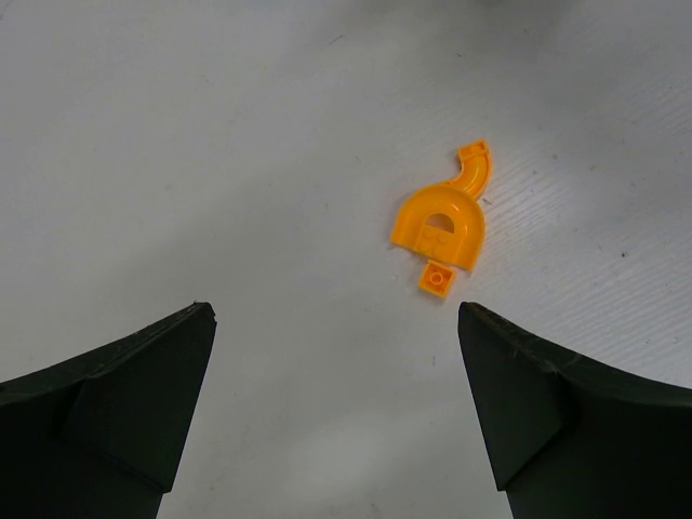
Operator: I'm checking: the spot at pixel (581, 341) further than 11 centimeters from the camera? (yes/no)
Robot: yes
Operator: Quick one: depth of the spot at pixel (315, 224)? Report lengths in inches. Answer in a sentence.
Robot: The spot at pixel (315, 224) appears at a camera distance of 10 inches.
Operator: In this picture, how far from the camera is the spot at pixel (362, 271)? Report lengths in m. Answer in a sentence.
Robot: From the viewpoint of this photo, the spot at pixel (362, 271) is 0.24 meters away.
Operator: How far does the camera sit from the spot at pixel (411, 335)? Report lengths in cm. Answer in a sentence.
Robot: From the lens, the spot at pixel (411, 335) is about 22 centimeters away.
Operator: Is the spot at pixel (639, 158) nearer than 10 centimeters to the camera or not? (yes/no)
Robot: no
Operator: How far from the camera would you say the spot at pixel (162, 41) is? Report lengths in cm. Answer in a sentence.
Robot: The spot at pixel (162, 41) appears at a camera distance of 31 centimeters.
